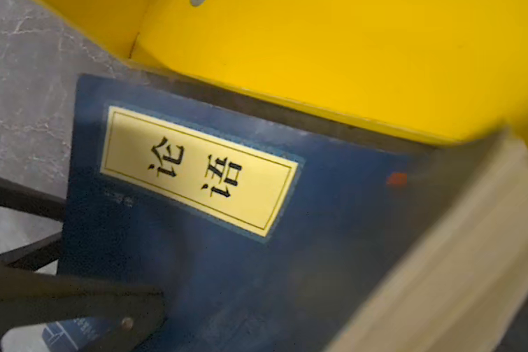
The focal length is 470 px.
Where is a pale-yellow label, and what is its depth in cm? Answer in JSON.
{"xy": [231, 180], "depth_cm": 18.2}
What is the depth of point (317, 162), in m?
0.169
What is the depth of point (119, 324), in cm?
17.4
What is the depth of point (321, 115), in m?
0.184
